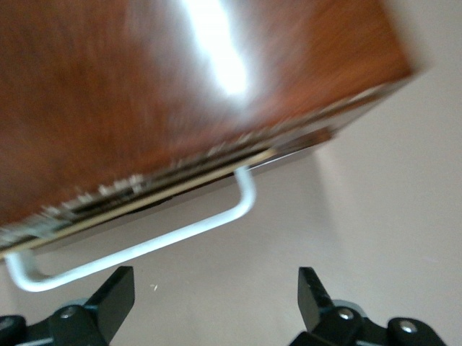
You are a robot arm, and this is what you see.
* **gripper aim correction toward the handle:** left: 12.1 centimetres / up: 0.6 centimetres
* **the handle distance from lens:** 17.3 centimetres
